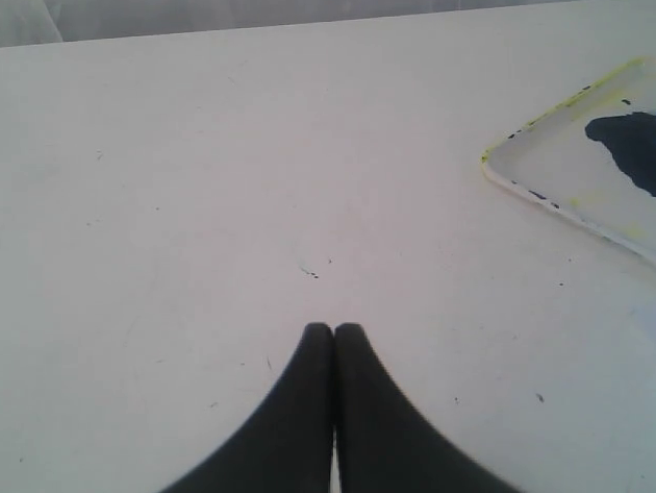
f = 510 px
From the camera's point of view, which is nearer: point (650, 383) or point (156, 93)? Point (650, 383) is in front.
Which would the camera see as farther away: point (280, 339) or point (525, 458)? Farther: point (280, 339)
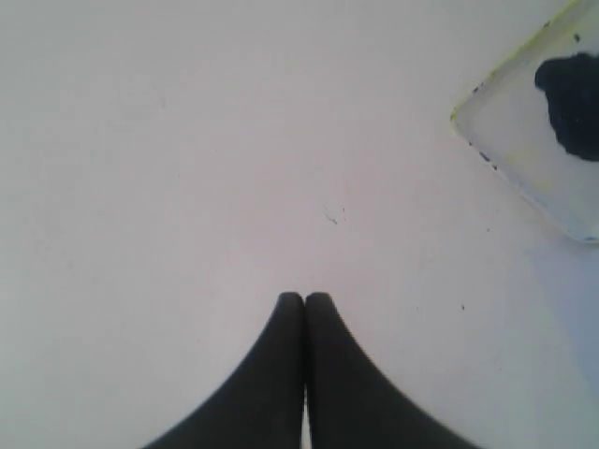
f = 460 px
From the camera's point of view, which is nearer: point (452, 354) or point (334, 127)? Point (452, 354) is in front.
Which would the camera see as farther away: point (98, 112) or point (485, 347)? Farther: point (98, 112)
